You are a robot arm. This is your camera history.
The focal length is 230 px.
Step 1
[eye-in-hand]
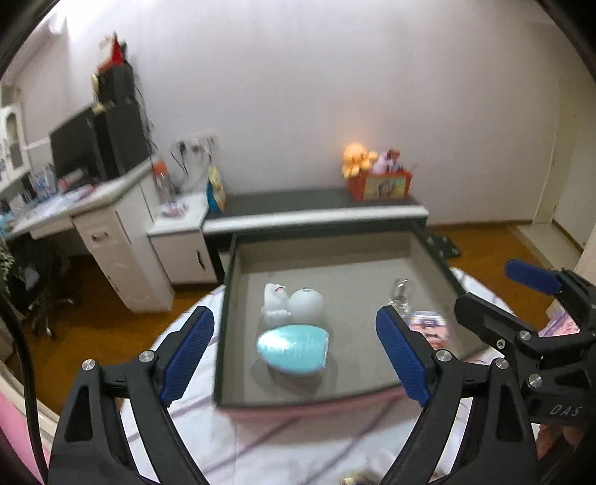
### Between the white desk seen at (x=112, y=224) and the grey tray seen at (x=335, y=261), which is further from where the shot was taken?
Checking the grey tray seen at (x=335, y=261) against the white desk seen at (x=112, y=224), the farther from the camera turns out to be the white desk.

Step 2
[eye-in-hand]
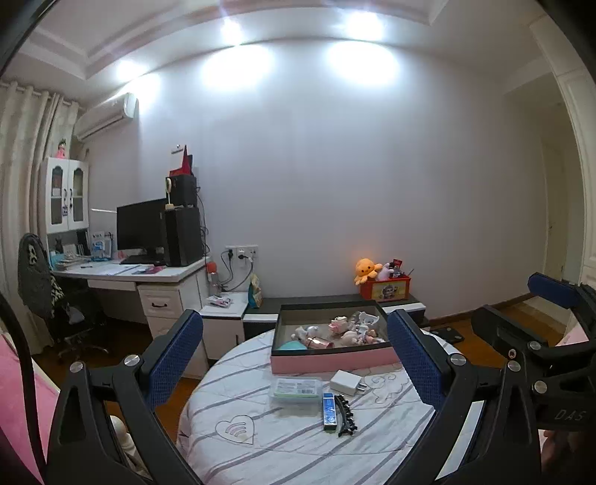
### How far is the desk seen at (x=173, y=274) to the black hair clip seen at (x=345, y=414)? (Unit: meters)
A string stretched from the desk seen at (x=173, y=274) to the black hair clip seen at (x=345, y=414) would measure 1.121 m.

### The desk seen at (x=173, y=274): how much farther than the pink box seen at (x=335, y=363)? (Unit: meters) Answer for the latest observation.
From the camera, the desk seen at (x=173, y=274) is more distant than the pink box seen at (x=335, y=363) by 0.719 m.

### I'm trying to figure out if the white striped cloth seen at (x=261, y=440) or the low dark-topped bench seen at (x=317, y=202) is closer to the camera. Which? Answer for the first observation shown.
In the comparison between the white striped cloth seen at (x=261, y=440) and the low dark-topped bench seen at (x=317, y=202), the closer to the camera is the white striped cloth.

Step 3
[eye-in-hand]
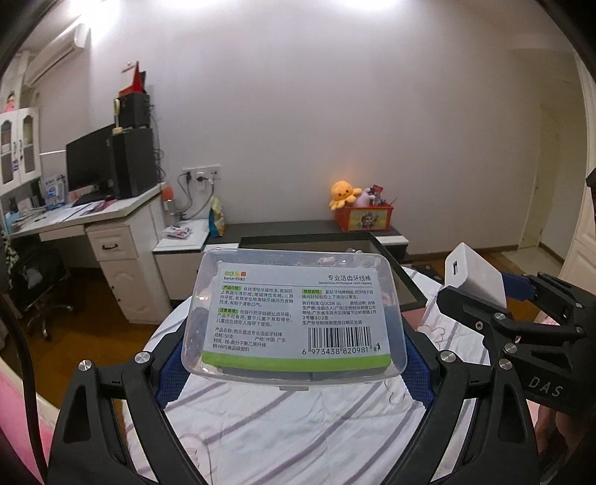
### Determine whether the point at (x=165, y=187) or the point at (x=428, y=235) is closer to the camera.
Of the point at (x=165, y=187) and the point at (x=428, y=235), the camera is closer to the point at (x=165, y=187).

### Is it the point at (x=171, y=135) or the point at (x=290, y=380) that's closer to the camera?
Comparing the point at (x=171, y=135) with the point at (x=290, y=380), the nearer to the camera is the point at (x=290, y=380).

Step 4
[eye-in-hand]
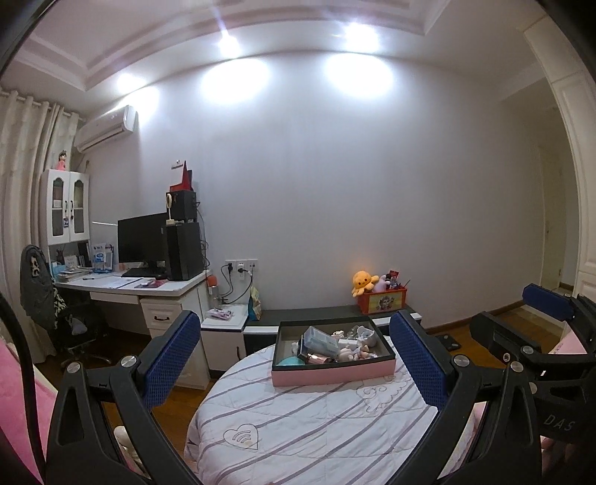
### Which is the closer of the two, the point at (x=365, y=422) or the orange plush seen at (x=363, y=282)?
In the depth comparison of the point at (x=365, y=422) and the orange plush seen at (x=363, y=282), the closer one is the point at (x=365, y=422).

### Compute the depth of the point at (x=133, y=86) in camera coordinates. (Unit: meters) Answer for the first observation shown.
The distance from the camera to the point at (x=133, y=86) is 0.738 m.

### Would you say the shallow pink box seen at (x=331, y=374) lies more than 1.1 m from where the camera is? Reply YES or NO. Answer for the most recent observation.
NO.

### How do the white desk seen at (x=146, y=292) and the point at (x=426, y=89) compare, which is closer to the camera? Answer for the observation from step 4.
Between the white desk seen at (x=146, y=292) and the point at (x=426, y=89), the one that comes first in depth is the white desk seen at (x=146, y=292).

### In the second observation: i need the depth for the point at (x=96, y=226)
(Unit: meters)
Seen from the camera, the point at (x=96, y=226) lies at a depth of 1.620 m.

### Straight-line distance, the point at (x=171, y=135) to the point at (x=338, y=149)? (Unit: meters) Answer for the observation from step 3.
Measured in 3D, the distance from the point at (x=171, y=135) to the point at (x=338, y=149) is 1.024 m.

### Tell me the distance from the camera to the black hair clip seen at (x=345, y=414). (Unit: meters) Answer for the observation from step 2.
The camera sees the black hair clip seen at (x=345, y=414) at a depth of 0.277 m.

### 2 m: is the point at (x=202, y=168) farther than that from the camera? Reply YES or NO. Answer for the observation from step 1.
NO.

